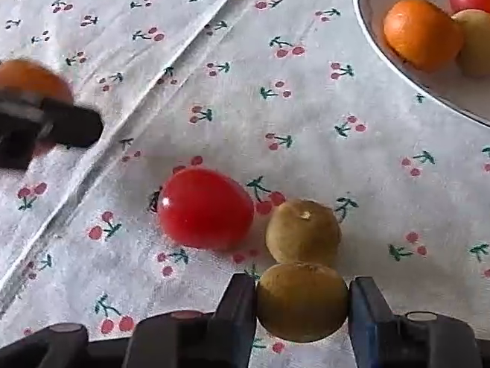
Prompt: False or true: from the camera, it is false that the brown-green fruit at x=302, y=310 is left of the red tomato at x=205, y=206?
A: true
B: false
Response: A

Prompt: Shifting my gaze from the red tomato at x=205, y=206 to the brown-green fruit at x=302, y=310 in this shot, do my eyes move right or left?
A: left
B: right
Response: B

